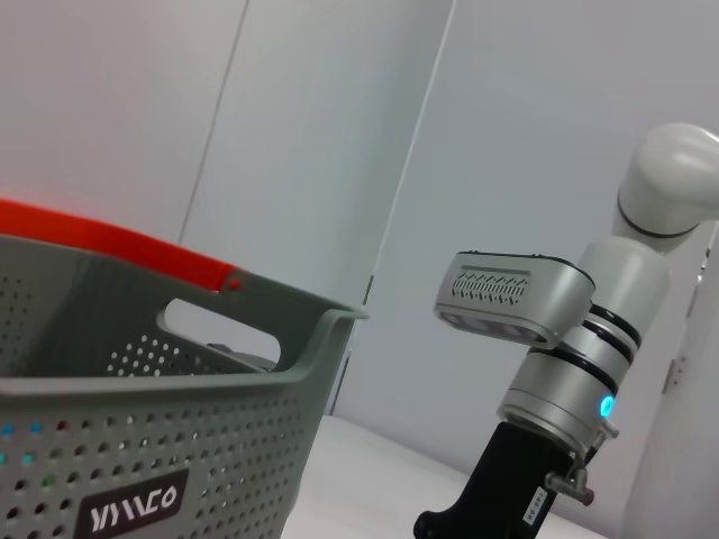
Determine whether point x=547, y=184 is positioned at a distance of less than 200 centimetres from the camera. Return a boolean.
True
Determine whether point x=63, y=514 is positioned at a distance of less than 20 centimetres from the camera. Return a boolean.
False
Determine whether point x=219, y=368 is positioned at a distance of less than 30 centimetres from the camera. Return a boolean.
False
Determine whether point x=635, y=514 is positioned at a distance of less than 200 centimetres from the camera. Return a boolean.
True
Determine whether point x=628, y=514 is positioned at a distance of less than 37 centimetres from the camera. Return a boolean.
False
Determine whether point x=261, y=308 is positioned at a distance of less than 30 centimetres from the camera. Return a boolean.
False
